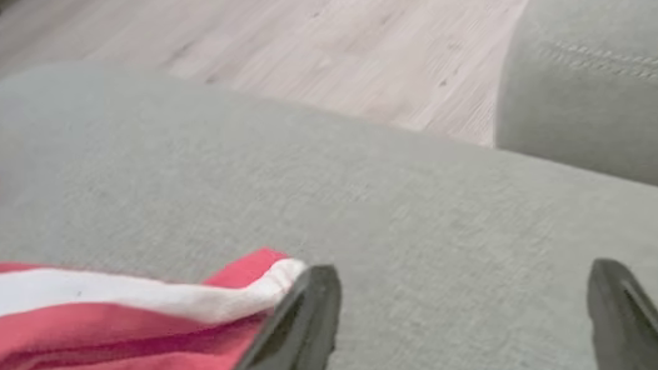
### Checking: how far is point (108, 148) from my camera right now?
approximately 41.6cm

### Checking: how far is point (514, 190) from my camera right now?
approximately 27.3cm

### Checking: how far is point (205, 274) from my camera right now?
approximately 28.9cm

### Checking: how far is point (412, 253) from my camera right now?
approximately 25.6cm

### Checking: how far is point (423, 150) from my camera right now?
approximately 31.7cm

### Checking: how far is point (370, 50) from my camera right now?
approximately 112.9cm

